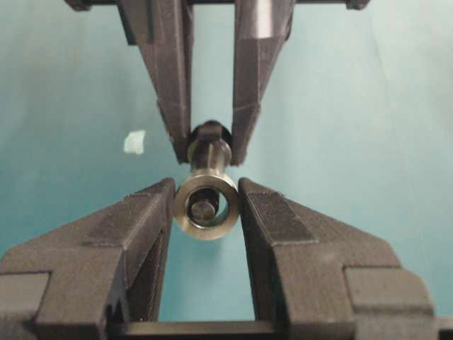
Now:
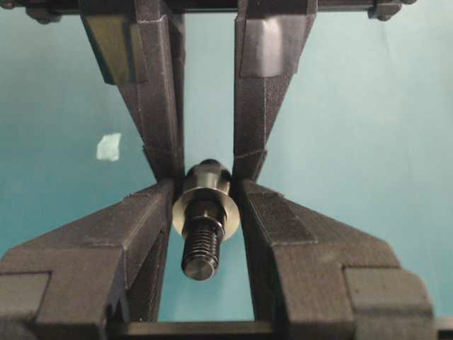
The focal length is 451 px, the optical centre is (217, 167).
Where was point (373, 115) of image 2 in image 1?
[367, 119]
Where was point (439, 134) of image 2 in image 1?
[427, 137]
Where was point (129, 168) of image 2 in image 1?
[151, 160]
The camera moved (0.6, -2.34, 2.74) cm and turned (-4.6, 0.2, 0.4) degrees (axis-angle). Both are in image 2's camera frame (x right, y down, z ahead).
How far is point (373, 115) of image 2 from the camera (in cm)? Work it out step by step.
Same point in image 1: (367, 119)
Lens distortion: small
Corrected for the turn = (367, 119) rotated by (4.6, -0.2, -0.4) degrees = (367, 81)
Parallax in y = 81 - 115 = -34 px
Pixels from centre = 81 - 167 = -86 px
Depth = (focal length * move down - pixels from centre * move ahead) / parallax = (451 * (-2.34) - (-86) * 2.74) / (-34) = (-1055.34 - (-235.64)) / (-34) = -819.7 / (-34) = 24.1 cm
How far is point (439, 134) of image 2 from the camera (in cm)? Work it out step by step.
Same point in image 1: (427, 137)
Lens distortion: small
Corrected for the turn = (427, 137) rotated by (4.6, -0.2, -0.4) degrees = (427, 99)
Parallax in y = 99 - 134 = -35 px
Pixels from centre = 99 - 167 = -68 px
Depth = (focal length * move down - pixels from centre * move ahead) / parallax = (451 * (-2.34) - (-68) * 2.74) / (-35) = (-1055.34 - (-186.32)) / (-35) = -869.02 / (-35) = 24.8 cm
